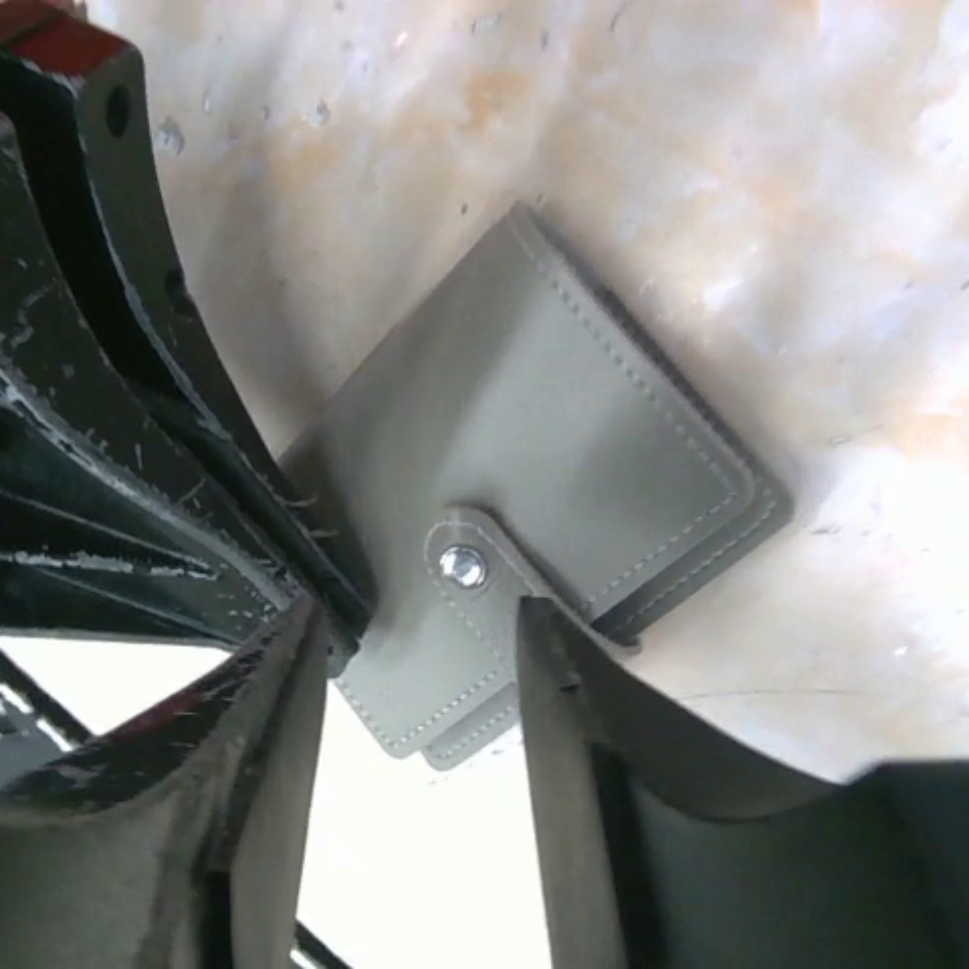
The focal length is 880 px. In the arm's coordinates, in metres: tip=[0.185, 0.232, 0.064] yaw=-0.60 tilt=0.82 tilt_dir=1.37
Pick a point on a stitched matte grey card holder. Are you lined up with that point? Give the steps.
Stitched matte grey card holder: pixel (515, 459)
Going straight down, the gripper lands at: (482, 576)
Gap right in the image ~ 0.006 m
Gap up in the image ~ 0.023 m
Image right, in the arm's axes = (cos(yaw), sin(yaw)) = (cos(-0.60), sin(-0.60)) = (0.825, -0.565)
Image up, in the arm's axes = (-sin(yaw), cos(yaw)) = (0.565, 0.825)
Move = gap right * image right + gap up * image up = 0.006 * (0.825, -0.565) + 0.023 * (0.565, 0.825) = (0.018, 0.016) m
Target = tip + move = (0.185, 0.232) + (0.018, 0.016) = (0.203, 0.248) m
Length of the move = sqrt(0.018**2 + 0.016**2) = 0.024 m
Lined up (within 0.02 m)? 0.024 >= 0.02, so no
